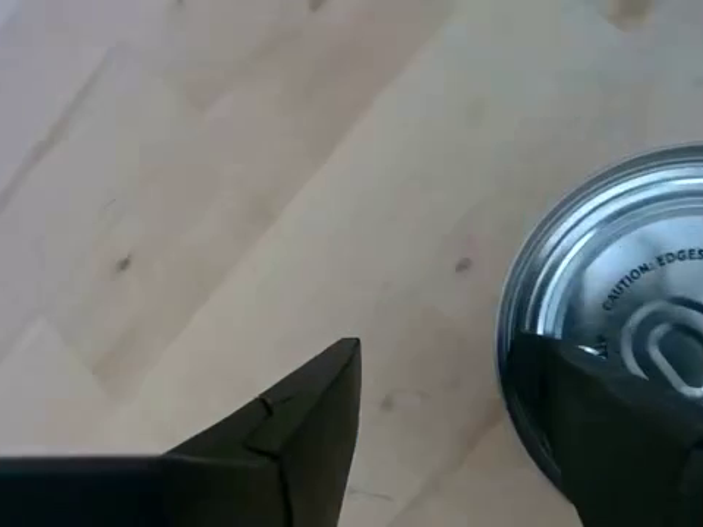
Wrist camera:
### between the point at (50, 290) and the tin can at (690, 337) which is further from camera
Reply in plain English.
In terms of distance to the camera, between the point at (50, 290) and the tin can at (690, 337) the larger belongs to the point at (50, 290).

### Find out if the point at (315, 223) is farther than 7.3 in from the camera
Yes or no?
no

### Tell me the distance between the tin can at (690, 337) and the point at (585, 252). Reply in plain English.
Measured point to point, the tin can at (690, 337) and the point at (585, 252) are 3.1 cm apart.

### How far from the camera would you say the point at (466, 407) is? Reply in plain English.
The camera sees the point at (466, 407) at a depth of 12.9 cm.

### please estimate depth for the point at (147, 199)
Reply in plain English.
The point at (147, 199) is at a depth of 16.3 cm.

